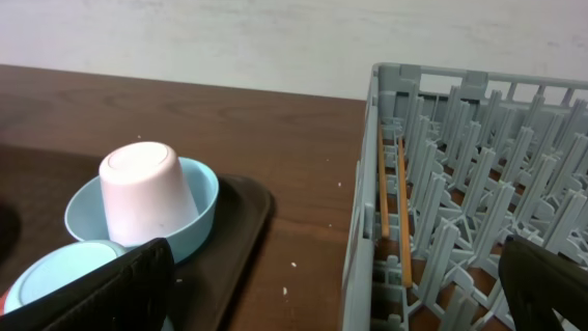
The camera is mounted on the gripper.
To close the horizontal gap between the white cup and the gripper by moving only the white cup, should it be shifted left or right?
right
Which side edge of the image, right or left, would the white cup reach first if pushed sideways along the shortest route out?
left
